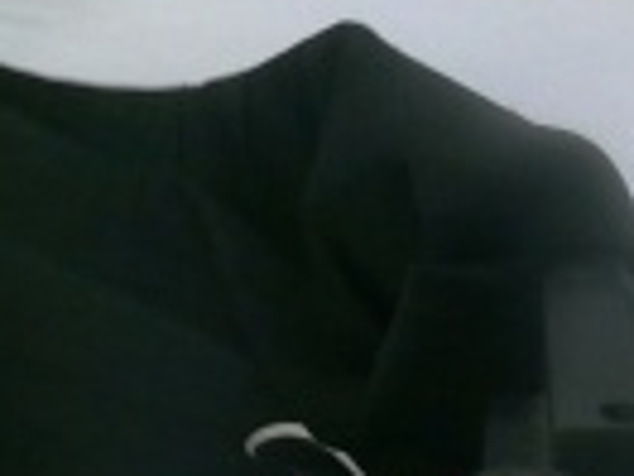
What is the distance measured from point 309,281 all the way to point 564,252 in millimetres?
66

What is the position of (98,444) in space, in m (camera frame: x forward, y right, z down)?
(0.188, -0.036, 0.035)

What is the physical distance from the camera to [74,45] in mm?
467

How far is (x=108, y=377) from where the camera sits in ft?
0.623

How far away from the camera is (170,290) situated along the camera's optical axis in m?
0.192

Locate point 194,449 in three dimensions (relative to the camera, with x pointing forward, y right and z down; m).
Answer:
(0.180, -0.019, 0.035)

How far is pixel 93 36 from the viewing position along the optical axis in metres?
0.466

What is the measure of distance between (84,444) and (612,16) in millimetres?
238

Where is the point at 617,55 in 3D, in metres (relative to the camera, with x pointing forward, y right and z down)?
(0.332, 0.098, -0.060)

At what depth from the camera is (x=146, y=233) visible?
197 millimetres

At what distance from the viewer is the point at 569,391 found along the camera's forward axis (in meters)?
0.081

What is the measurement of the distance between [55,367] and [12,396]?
10 millimetres

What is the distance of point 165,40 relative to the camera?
44.3cm

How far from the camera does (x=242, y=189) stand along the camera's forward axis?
0.190 meters

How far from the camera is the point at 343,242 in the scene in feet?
0.565

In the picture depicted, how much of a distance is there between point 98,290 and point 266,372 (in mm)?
36

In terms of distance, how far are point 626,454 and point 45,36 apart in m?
0.439
